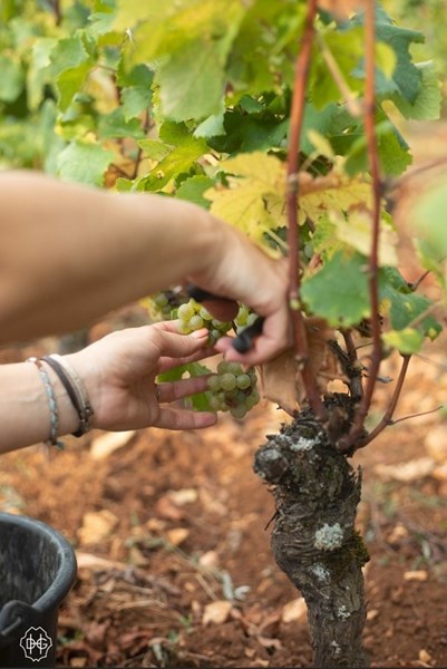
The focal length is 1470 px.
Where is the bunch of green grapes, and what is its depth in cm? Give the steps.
Location: (233, 389)
Opposite edges: (221, 361), (243, 416)
Size in the image = √((243 - 221)² + (416 - 361)²) = 59 px
Physical size ≈ 4.1 cm
Depth = focal length × physical size / size in the image = 1470 × 4.1 / 59 = 102.2 cm
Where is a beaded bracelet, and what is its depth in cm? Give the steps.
Location: (50, 404)
Opposite edges: (36, 358), (58, 447)
Size in the image = √((58 - 36)² + (447 - 358)²) = 92 px
Physical size ≈ 6.4 cm
Depth = focal length × physical size / size in the image = 1470 × 6.4 / 92 = 102.3 cm
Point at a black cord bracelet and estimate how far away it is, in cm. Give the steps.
Location: (73, 396)
Opposite edges: (50, 356), (88, 429)
Size in the image = √((88 - 50)² + (429 - 356)²) = 82 px
Physical size ≈ 5.7 cm
Depth = focal length × physical size / size in the image = 1470 × 5.7 / 82 = 102.2 cm
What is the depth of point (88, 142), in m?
1.339
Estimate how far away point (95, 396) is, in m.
1.020
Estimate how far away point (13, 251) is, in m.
0.795
